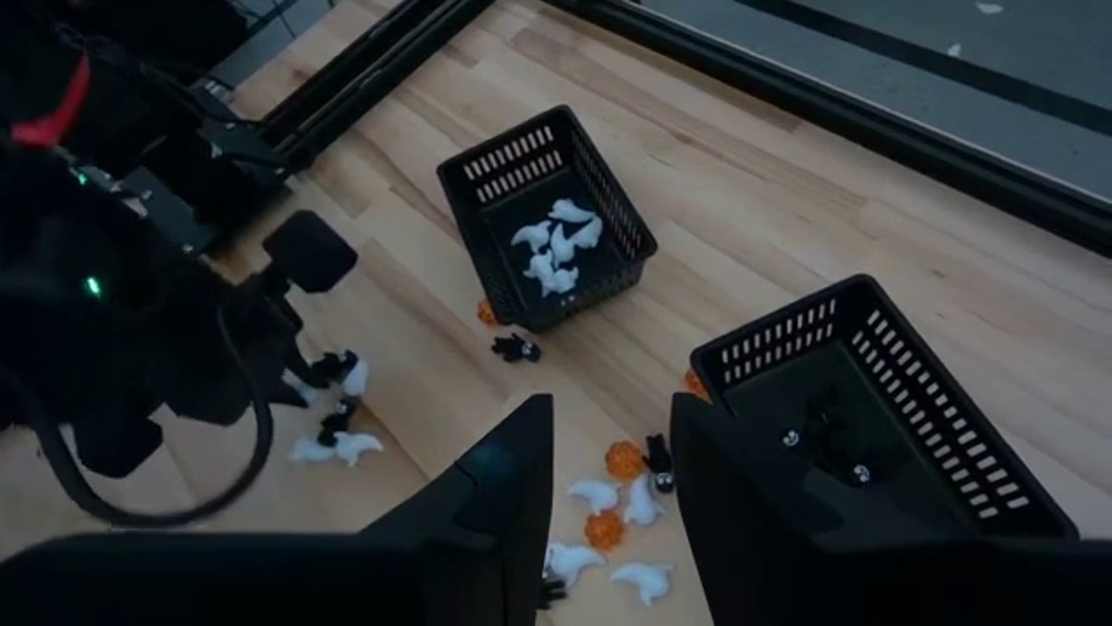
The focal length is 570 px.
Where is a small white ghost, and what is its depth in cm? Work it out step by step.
Position in the image: (643, 574)
Edge pixels: (630, 564), (666, 590)
Apparent size = √((666 − 630)² + (590 − 564)²) = 44 px
Actual size ≈ 2.4 cm
Depth = focal length × actual size ÷ apparent size = 570 × 2.4 ÷ 44 = 31.1 cm
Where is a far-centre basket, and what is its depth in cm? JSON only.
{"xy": [539, 166], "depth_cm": 46.4}
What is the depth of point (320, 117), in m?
0.562
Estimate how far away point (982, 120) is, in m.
1.395
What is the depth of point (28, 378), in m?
0.217
